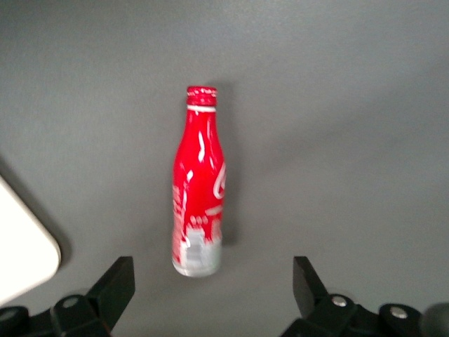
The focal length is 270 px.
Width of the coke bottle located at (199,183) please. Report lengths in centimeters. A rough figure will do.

about 5cm

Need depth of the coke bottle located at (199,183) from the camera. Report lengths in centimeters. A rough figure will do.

about 23cm

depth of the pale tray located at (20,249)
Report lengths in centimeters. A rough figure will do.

about 29cm

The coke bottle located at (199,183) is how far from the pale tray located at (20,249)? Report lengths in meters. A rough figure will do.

about 0.22m

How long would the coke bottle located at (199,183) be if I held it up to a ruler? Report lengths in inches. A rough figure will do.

about 7in

